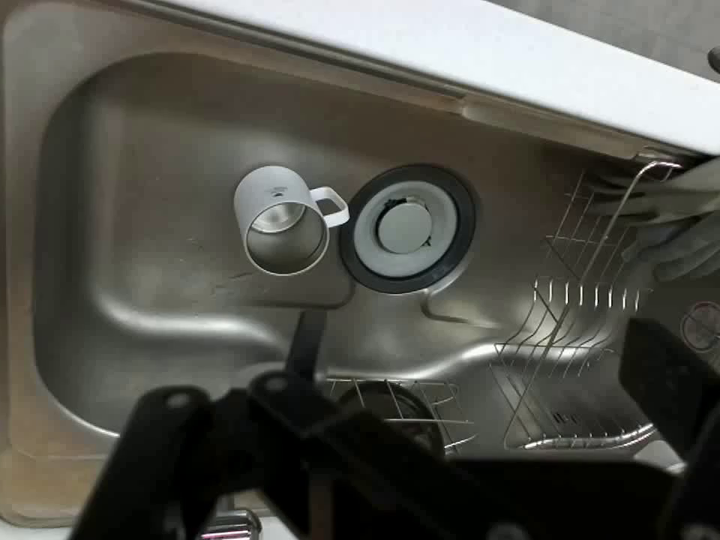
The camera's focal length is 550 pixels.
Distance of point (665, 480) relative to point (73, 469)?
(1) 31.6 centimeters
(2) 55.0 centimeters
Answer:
(2) 55.0 centimeters
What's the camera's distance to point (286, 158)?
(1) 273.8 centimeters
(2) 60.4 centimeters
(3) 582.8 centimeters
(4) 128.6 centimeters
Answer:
(2) 60.4 centimeters
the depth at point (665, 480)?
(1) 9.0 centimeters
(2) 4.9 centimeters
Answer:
(1) 9.0 centimeters
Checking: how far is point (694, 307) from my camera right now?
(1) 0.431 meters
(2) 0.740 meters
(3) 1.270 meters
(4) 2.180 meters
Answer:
(2) 0.740 meters
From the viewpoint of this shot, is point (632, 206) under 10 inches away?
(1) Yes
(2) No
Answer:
(2) No
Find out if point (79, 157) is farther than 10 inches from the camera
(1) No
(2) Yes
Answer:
(2) Yes
